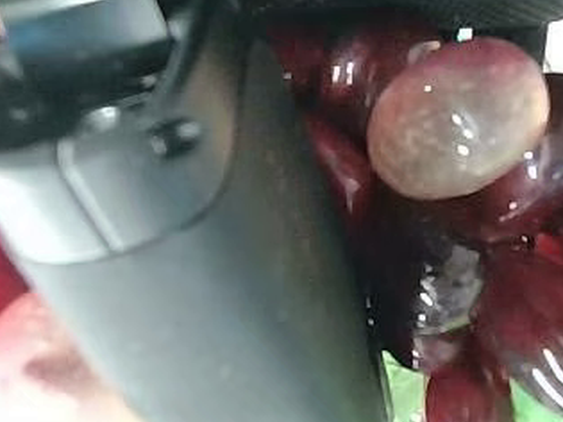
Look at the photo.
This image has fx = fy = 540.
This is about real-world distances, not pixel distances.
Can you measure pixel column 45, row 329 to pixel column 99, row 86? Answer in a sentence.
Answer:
Pixel column 45, row 329 and pixel column 99, row 86 are 1.4 inches apart.
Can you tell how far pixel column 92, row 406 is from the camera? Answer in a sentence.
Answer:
Pixel column 92, row 406 is at a depth of 2.9 inches.
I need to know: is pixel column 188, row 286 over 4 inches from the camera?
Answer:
No
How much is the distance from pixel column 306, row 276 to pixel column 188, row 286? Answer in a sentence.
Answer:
Pixel column 306, row 276 and pixel column 188, row 286 sit about 0.6 inches from each other.
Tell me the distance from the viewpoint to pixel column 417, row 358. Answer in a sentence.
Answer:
Pixel column 417, row 358 is at a depth of 3.3 inches.
